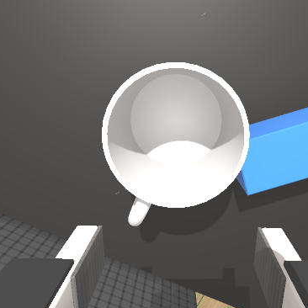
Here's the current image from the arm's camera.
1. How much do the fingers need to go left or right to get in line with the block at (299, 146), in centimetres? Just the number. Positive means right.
8.9
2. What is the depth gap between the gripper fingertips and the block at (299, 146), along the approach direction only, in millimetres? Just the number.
109
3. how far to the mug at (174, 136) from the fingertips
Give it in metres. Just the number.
0.156
